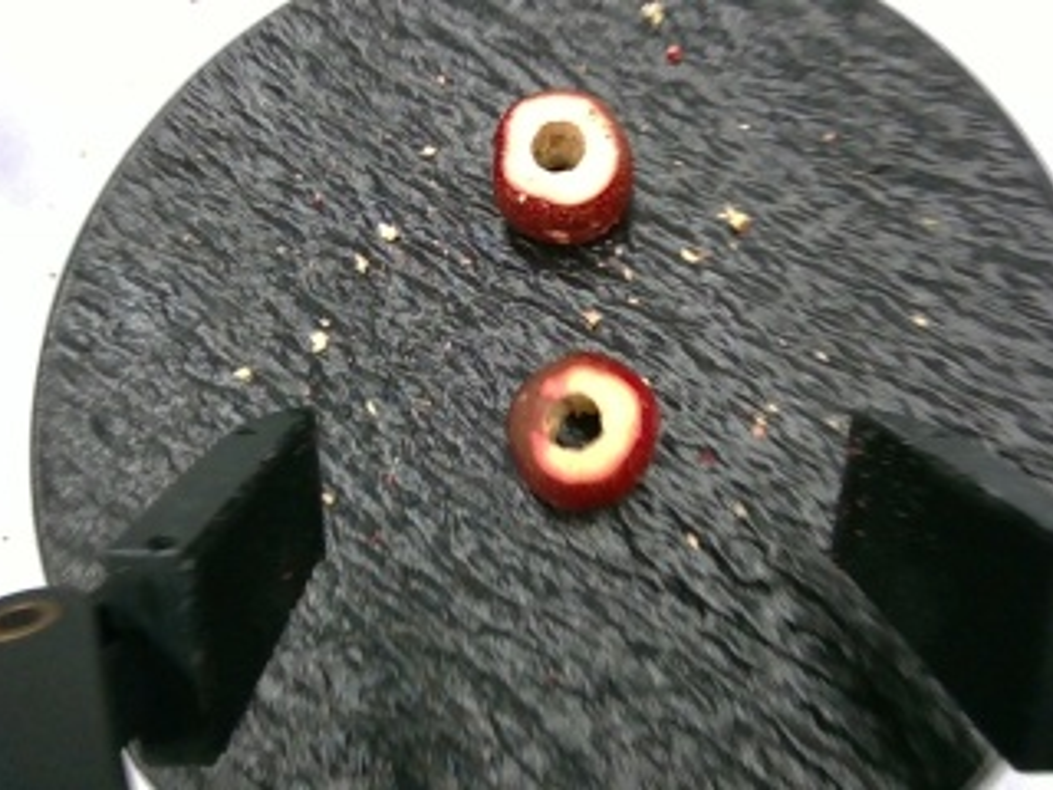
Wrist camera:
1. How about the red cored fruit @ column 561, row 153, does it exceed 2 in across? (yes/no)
No.
